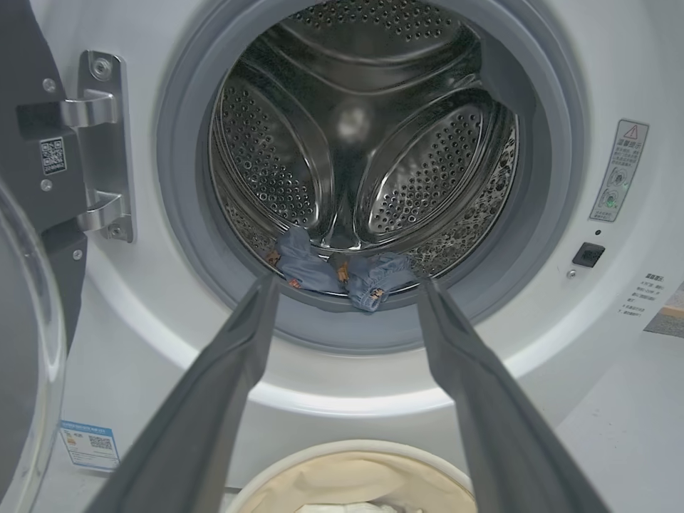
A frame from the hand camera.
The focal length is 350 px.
Query: Could you tell me how far apart the point at (406, 65) and the point at (577, 54) really are?
A. 0.366 m
B. 0.952 m
C. 0.590 m
Result: A. 0.366 m
Query: Are the camera and the point at (423, 424) less than 0.2 m apart?
A. No
B. Yes
Result: A. No
Query: Camera-to-point at (406, 65) range?
A. 0.139 m
B. 0.542 m
C. 0.275 m
D. 0.071 m
Result: B. 0.542 m
Query: The point at (155, 26) or the point at (659, 282), which one's closer?
A. the point at (659, 282)
B. the point at (155, 26)
Result: B. the point at (155, 26)
